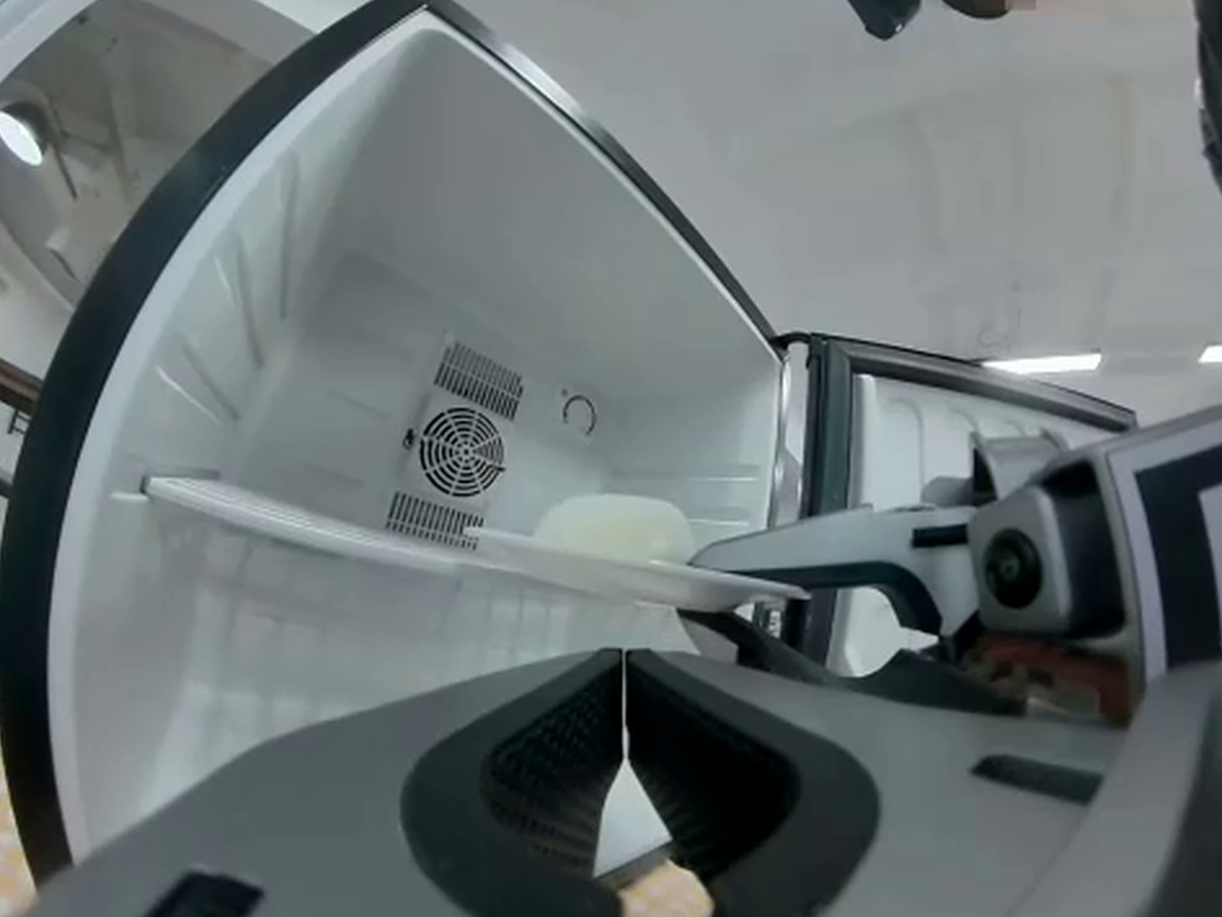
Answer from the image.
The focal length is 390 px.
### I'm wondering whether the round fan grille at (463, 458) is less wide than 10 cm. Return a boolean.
True

